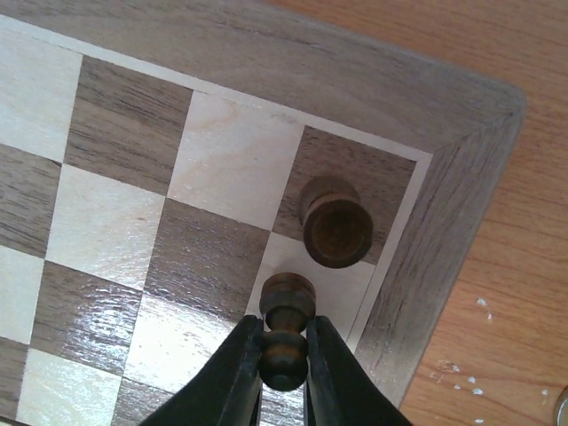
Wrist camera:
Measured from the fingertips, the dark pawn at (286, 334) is 1.4 centimetres away.
